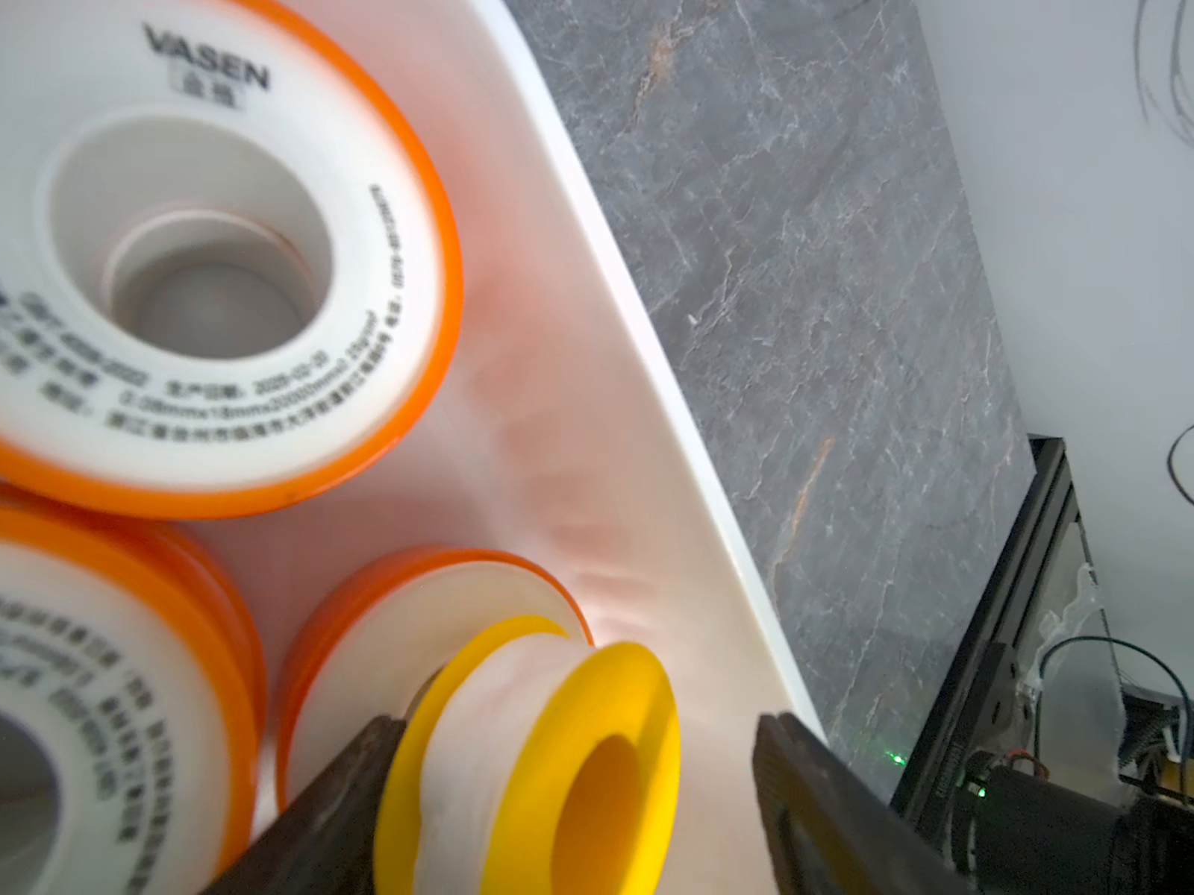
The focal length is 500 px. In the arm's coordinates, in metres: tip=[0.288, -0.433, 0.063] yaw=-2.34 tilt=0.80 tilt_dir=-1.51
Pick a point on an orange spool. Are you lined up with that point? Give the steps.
Orange spool: pixel (411, 620)
Going straight down, the gripper lands at: (580, 735)
Error right in the picture ≈ -0.027 m
Error up in the picture ≈ 0.020 m
Picture right, in the arm's axes = (cos(yaw), sin(yaw)) = (cos(-2.34), sin(-2.34)) = (-0.696, -0.718)
Picture up, in the arm's axes = (-sin(yaw), cos(yaw)) = (0.718, -0.696)
Move = error right × picture right + error up × picture up = -0.027 × (-0.696, -0.718) + 0.020 × (0.718, -0.696) = (0.033, 0.005) m
Goal = tip + move = (0.288, -0.433) + (0.033, 0.005) = (0.321, -0.428) m
Distance to move = √(0.033² + 0.005²) = 0.033 m
Lined up (within 0.02 m)? 0.033 ≥ 0.02, so no
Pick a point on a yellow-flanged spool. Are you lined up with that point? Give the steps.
Yellow-flanged spool: pixel (534, 766)
Going straight down, the gripper lands at: (580, 735)
Error right in the picture ≈ -0.019 m
Error up in the picture ≈ 0.007 m, ignoring height (the point only appears below the landing spot because of the viewpoint)
Picture right, in the arm's axes = (cos(yaw), sin(yaw)) = (cos(-2.34), sin(-2.34)) = (-0.696, -0.718)
Picture up, in the arm's axes = (-sin(yaw), cos(yaw)) = (0.718, -0.696)
Move = error right × picture right + error up × picture up = -0.019 × (-0.696, -0.718) + 0.007 × (0.718, -0.696) = (0.018, 0.009) m
Goal = tip + move = (0.288, -0.433) + (0.018, 0.009) = (0.306, -0.424) m
Distance to move = √(0.018² + 0.009²) = 0.02012 m
Lined up (within 0.02 m)? 0.02012 ≥ 0.02, so no
